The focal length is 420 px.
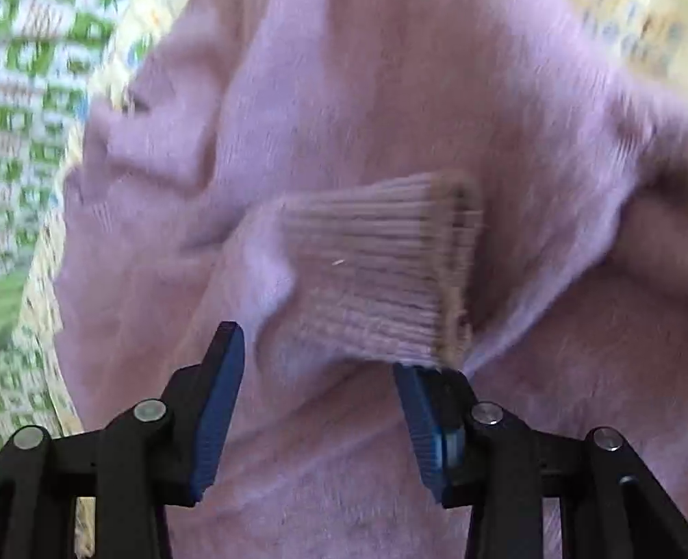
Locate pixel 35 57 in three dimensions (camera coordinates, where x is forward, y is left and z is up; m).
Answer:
(0.262, 0.275, 0.188)

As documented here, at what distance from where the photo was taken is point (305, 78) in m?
0.151

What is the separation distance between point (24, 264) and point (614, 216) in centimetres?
66.7

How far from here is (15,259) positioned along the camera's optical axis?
1.554 feet

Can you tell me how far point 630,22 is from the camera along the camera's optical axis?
8.5 centimetres

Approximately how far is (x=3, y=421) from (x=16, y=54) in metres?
0.593

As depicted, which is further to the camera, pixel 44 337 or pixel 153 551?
pixel 44 337

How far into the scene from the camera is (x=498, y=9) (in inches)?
3.52

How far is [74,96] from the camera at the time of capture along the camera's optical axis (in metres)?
0.322

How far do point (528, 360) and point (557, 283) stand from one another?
2.6 cm

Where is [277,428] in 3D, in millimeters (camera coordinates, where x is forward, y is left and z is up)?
(154, 25, -58)

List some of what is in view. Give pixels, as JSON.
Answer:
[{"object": "sweater", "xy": [390, 46]}, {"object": "ribbed cuff", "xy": [383, 264]}]

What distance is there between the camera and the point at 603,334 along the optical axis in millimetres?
99

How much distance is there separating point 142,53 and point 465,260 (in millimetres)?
293

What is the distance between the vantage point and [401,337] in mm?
108

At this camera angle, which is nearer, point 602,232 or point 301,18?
point 602,232

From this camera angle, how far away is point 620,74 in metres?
0.079

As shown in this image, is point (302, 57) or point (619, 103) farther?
point (302, 57)
